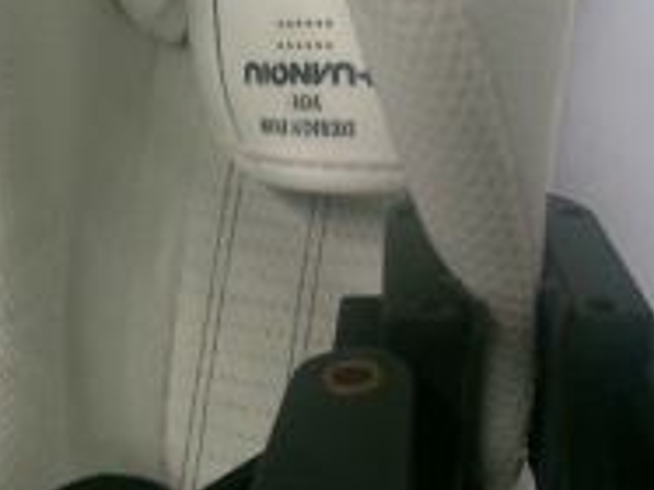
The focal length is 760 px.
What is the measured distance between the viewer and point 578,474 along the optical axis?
7.6 centimetres

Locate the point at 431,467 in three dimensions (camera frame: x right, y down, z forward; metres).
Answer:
(0.011, 0.023, 0.080)

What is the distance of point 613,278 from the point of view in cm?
8.1

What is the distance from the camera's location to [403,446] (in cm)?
6.2

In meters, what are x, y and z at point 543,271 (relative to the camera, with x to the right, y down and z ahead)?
(0.026, 0.003, 0.087)

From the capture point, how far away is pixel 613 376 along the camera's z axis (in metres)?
0.074

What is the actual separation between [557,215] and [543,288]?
0.073 ft

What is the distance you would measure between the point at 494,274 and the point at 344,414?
27 mm

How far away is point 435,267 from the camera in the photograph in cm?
8.8

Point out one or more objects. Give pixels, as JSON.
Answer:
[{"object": "tongue label", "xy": [299, 19]}]

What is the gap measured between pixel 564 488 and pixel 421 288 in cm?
2.5

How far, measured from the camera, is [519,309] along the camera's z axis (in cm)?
8.5

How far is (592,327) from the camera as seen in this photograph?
7.3 centimetres

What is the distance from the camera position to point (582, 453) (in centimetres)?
7.6
